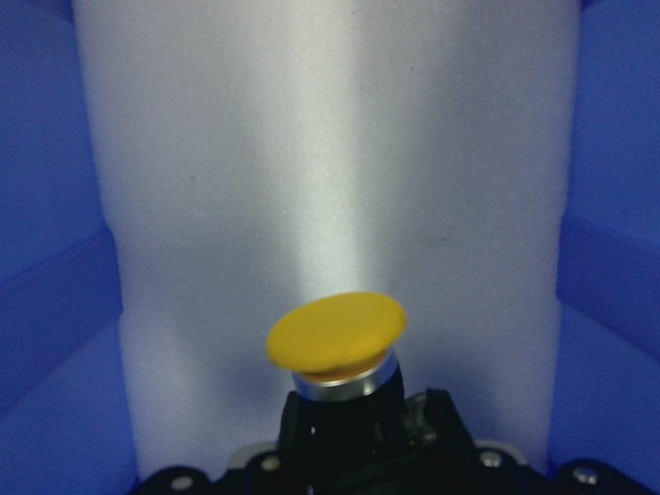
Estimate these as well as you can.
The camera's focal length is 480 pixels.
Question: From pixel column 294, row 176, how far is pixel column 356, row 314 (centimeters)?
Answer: roughly 5.8 cm

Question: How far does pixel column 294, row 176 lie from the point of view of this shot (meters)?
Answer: It's about 0.177 m away.

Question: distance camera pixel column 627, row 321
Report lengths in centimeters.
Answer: Estimated at 15.0 cm.

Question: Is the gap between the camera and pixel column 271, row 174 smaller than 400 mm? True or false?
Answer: true

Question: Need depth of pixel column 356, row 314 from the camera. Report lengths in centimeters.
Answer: That's 15.0 cm.

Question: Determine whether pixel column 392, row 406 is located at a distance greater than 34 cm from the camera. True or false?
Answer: false

